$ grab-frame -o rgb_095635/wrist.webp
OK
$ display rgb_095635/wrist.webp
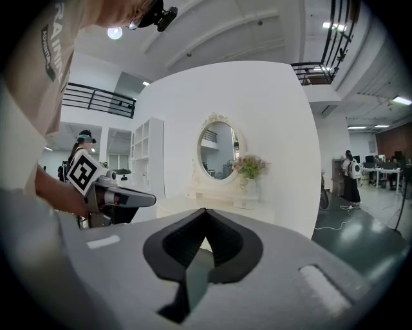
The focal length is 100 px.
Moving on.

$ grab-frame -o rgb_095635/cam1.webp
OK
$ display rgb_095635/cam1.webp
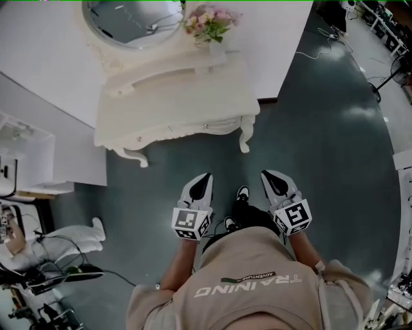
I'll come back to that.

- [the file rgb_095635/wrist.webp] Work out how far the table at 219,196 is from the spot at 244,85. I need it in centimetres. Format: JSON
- {"answer_cm": 104.0}
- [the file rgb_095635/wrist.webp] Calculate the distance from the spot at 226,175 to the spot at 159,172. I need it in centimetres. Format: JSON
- {"answer_cm": 94.3}
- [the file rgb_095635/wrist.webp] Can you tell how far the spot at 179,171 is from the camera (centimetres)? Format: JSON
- {"answer_cm": 114.2}
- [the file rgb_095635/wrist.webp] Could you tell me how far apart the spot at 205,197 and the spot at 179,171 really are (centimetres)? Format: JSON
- {"answer_cm": 45.8}
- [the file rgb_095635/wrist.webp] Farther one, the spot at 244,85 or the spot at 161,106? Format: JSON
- {"answer": "spot at 161,106"}
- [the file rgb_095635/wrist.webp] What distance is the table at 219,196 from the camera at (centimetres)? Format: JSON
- {"answer_cm": 81.8}
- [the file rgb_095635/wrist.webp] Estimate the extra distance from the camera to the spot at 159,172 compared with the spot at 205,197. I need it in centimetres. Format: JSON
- {"answer_cm": 37.6}
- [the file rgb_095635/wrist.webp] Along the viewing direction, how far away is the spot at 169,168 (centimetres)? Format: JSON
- {"answer_cm": 124.8}
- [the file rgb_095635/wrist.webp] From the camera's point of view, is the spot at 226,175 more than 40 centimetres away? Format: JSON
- {"answer": true}
